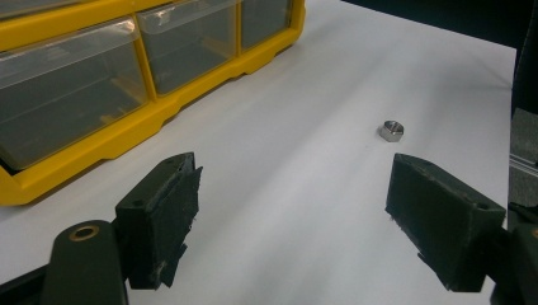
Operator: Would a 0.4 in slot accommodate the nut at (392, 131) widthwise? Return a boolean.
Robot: False
